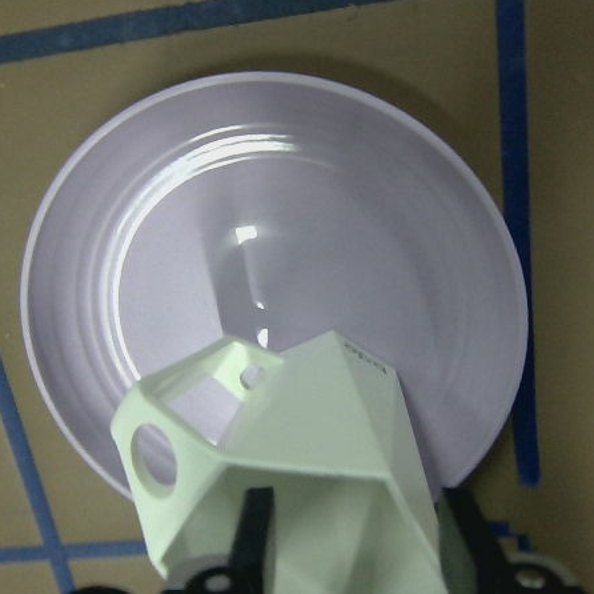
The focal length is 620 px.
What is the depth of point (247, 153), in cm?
23.9
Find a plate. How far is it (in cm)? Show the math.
Pixel: (272, 209)
Edge pixels: (22, 288), (521, 277)
Size in the image = sqrt((521 - 22)**2 + (288 - 277)**2) = 499 px
True size ~ 19.3 cm
Distance = focal length * true size / size in the image = 620 * 19.3 / 499 = 24.0 cm
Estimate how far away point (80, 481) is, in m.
0.303
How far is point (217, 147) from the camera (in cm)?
23.8
